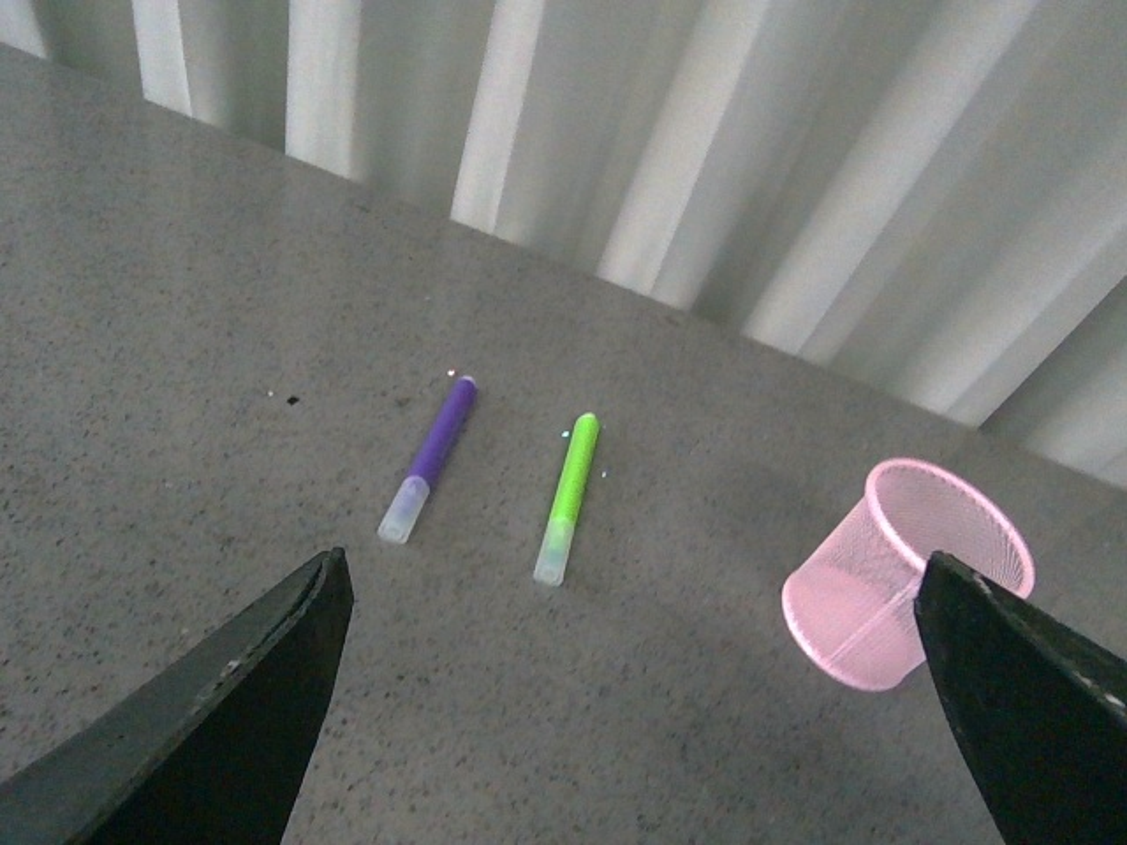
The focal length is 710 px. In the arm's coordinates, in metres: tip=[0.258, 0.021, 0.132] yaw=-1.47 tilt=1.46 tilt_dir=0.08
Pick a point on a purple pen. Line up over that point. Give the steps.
Purple pen: at (425, 470)
Where the gripper would land: below the picture
Gap right in the picture: about -0.038 m
Gap up in the picture: about 0.231 m
Picture right, in the arm's axes = (cos(yaw), sin(yaw)) = (cos(-1.47), sin(-1.47)) = (0.101, -0.995)
Picture up, in the arm's axes = (-sin(yaw), cos(yaw)) = (0.995, 0.101)
Move = gap right * picture right + gap up * picture up = -0.038 * (0.101, -0.995) + 0.231 * (0.995, 0.101) = (0.226, 0.061) m
Goal = tip + move = (0.258, 0.021) + (0.226, 0.061) = (0.484, 0.082) m
Length of the move = sqrt(0.226^2 + 0.061^2) = 0.234 m
Lined up before moving (within 0.02 m)? 0.234 >= 0.02, so no
